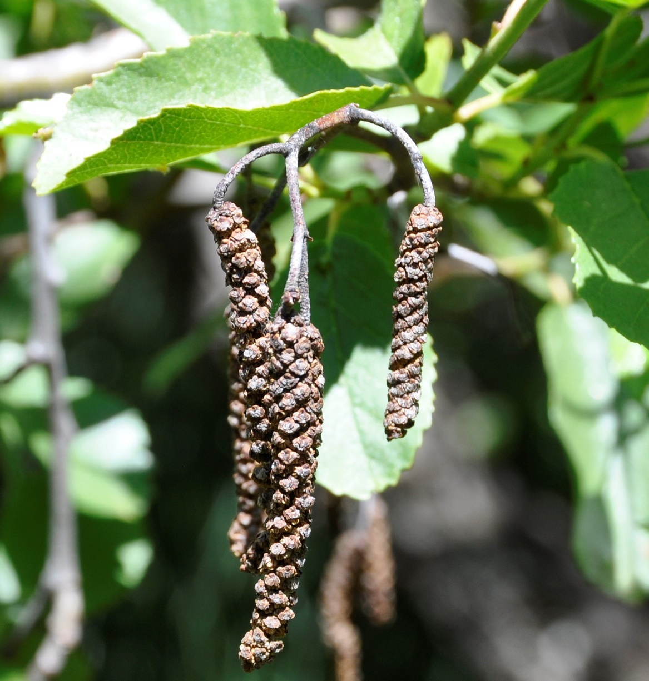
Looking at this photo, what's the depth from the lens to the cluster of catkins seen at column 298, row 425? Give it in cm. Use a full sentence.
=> Measured from the camera, the cluster of catkins seen at column 298, row 425 is 13.4 cm away.
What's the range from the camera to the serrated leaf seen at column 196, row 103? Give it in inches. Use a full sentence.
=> The distance between the lens and the serrated leaf seen at column 196, row 103 is 6.0 in.
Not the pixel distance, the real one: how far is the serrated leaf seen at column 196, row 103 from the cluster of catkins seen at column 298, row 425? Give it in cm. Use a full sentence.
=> Measured in 3D, the distance from the serrated leaf seen at column 196, row 103 to the cluster of catkins seen at column 298, row 425 is 4.8 cm.
